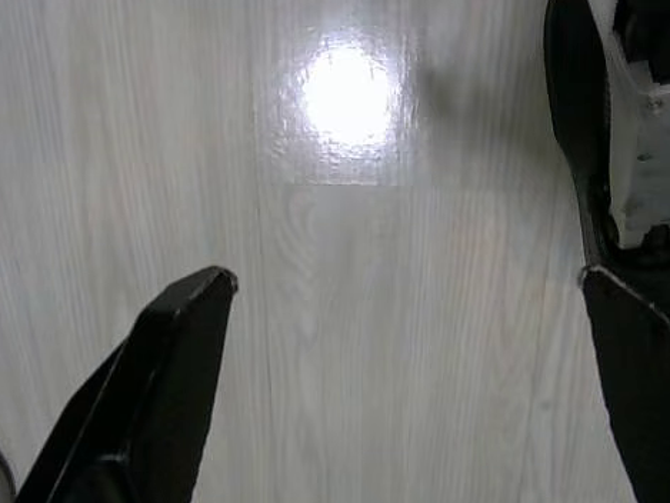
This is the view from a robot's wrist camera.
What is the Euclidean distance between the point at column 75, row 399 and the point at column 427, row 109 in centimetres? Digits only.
29
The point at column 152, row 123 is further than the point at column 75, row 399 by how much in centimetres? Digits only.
28
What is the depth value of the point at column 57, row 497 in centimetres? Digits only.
6
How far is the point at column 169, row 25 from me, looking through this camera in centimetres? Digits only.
33
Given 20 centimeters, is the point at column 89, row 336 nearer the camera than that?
no
